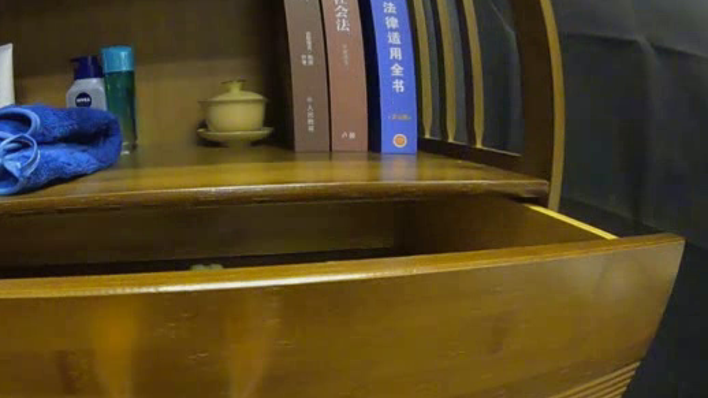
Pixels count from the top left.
depth of the drawer at pixel (187, 349) -> 13.1 cm.
Which lies at the greater depth: the spot at (275, 199) or the spot at (74, 301)? -> The spot at (275, 199).
what depth is the spot at (442, 348) at -> 16.9 cm.
depth from camera for the spot at (330, 331) -> 14.9 cm.
Based on this photo, what's the distance between the drawer at pixel (187, 349) and the spot at (155, 307)? -> 2.1 cm.
From the camera, how far is the spot at (496, 163)? -> 37.7 cm.
Assess if the spot at (22, 73) is at a larger distance from the camera than the spot at (155, 307). -> Yes.
